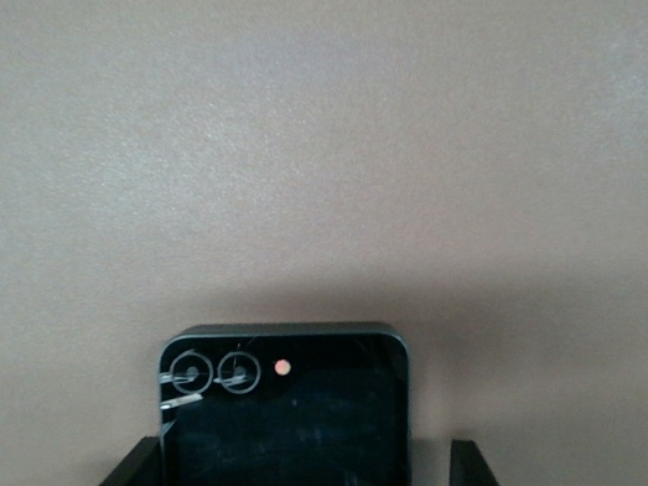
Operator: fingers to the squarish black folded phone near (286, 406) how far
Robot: 4.2 cm.
